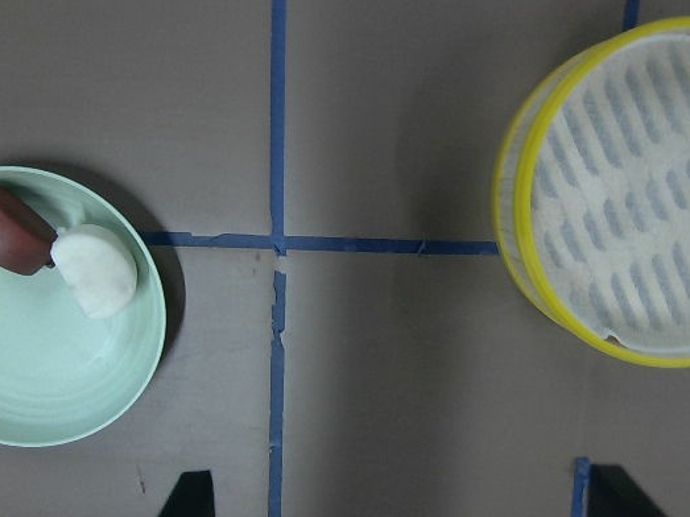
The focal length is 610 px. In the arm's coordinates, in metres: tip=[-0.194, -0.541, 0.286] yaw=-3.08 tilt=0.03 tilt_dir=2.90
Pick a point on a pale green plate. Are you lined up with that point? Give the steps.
Pale green plate: at (21, 369)
Spot straight below the gripper: (355, 293)
Offset right in the picture ~ -0.252 m
Offset up in the picture ~ -0.053 m
Picture right, in the arm's axes = (cos(yaw), sin(yaw)) = (cos(-3.08), sin(-3.08)) = (-0.998, -0.062)
Picture up, in the arm's axes = (-sin(yaw), cos(yaw)) = (0.062, -0.998)
Move = offset right * picture right + offset up * picture up = -0.252 * (-0.998, -0.062) + (-0.053) * (0.062, -0.998) = (0.248, 0.069) m
Goal = tip + move = (-0.194, -0.541) + (0.248, 0.069) = (0.054, -0.472) m
Distance to move = sqrt(0.248**2 + 0.069**2) = 0.257 m
Lined up (within 0.02 m)? 0.257 >= 0.02, so no
